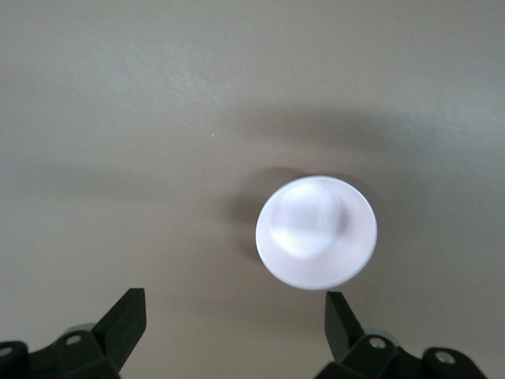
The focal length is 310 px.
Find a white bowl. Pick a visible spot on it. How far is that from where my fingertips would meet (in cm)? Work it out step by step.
Where the fingertips would meet: pixel (235, 308), depth ≈ 16.4 cm
White bowl: pixel (316, 227), depth ≈ 34.5 cm
Forward = object depth − fingertip depth = 34.5 − 16.4 = 18.1 cm
Right of the fingertips ≈ 8.0 cm
Down from the fingertips ≈ -2.4 cm
Straight-line distance = √(forward² + right² + down²) = √(18.1² + 8.0² + (-2.4)²) = 19.9 cm
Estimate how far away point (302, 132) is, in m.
0.323
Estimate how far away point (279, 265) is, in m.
0.332
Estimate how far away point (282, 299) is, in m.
0.377
